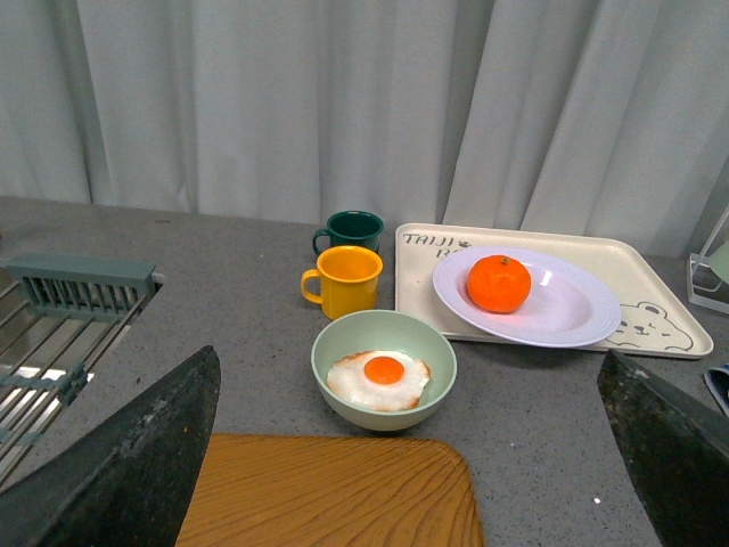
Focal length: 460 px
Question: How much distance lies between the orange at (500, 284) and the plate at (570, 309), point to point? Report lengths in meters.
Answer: 0.12 m

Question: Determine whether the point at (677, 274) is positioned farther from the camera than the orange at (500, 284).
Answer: yes

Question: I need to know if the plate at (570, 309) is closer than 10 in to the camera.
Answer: no

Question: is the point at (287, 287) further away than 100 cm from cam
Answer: no

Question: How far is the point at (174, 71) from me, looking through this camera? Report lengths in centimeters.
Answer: 66 cm

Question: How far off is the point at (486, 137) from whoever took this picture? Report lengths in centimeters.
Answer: 65 cm

